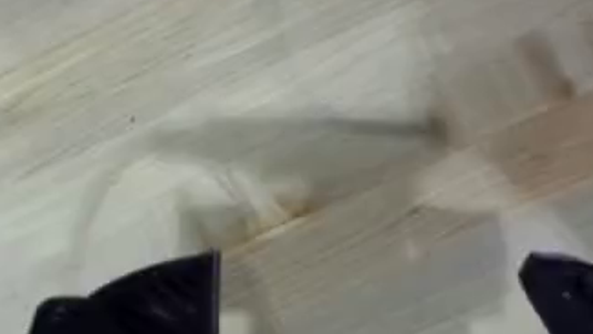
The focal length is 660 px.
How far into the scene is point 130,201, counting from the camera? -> 40.3cm
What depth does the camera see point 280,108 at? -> 41.0cm
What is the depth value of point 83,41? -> 41.0cm
